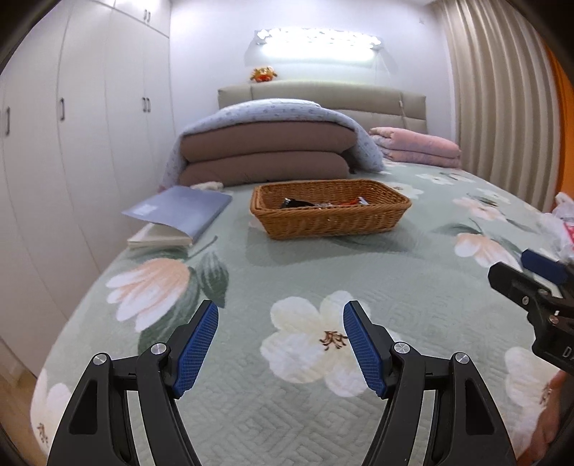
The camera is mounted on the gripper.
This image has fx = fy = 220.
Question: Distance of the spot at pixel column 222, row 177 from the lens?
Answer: Around 71.5 centimetres.

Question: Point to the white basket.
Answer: I can't answer that: there isn't a white basket in the photo.

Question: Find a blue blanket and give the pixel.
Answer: column 269, row 112

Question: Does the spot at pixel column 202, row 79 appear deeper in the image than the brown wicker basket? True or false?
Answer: True.

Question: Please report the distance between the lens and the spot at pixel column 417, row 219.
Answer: Around 42.9 centimetres.

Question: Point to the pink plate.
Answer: I'd need a view that shows the pink plate, and this one doesn't.

